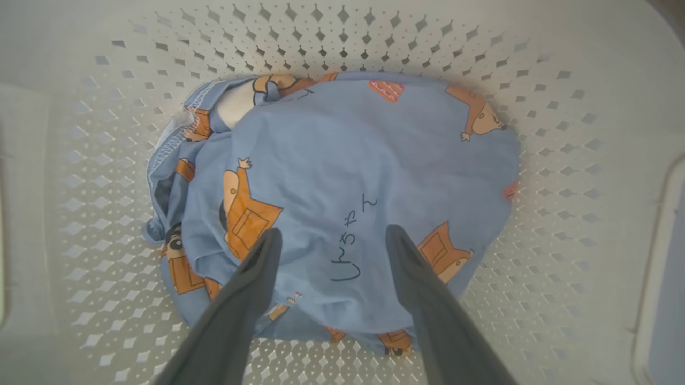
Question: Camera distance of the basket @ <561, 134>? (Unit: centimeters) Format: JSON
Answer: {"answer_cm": 13.2}

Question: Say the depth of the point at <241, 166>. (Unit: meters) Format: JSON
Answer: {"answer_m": 0.136}

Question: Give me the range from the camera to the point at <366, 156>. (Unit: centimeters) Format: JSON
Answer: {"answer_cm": 13.7}

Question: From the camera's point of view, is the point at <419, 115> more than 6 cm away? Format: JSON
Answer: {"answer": true}

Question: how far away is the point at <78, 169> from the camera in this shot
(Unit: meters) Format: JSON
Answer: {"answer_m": 0.128}

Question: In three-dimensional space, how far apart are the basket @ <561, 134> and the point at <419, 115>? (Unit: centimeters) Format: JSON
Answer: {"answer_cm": 7.1}

